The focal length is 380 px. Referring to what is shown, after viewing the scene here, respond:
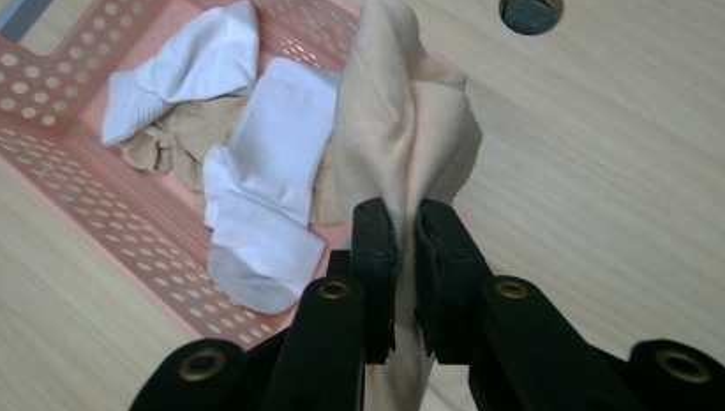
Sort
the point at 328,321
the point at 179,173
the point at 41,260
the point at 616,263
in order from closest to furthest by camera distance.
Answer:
the point at 328,321 < the point at 616,263 < the point at 179,173 < the point at 41,260

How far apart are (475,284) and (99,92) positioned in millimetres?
380

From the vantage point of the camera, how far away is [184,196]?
12.25 inches

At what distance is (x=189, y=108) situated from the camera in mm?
312

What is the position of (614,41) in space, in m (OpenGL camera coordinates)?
(0.192, 0.125, -0.288)

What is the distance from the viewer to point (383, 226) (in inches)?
3.47

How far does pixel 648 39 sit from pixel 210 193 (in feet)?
1.145

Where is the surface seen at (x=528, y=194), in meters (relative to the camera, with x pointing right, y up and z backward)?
(0.122, 0.008, -0.280)

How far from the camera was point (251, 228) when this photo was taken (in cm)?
28.5

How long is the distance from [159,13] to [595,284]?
41.7 centimetres

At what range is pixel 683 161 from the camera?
270mm

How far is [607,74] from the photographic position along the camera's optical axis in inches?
11.23

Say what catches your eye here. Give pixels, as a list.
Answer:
- beige sock (403, 134)

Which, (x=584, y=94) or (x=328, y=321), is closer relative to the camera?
(x=328, y=321)

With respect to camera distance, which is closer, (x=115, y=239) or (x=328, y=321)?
(x=328, y=321)

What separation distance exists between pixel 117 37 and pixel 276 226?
0.216 m

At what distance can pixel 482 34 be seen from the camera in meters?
0.302

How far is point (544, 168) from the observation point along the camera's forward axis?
28.1 cm
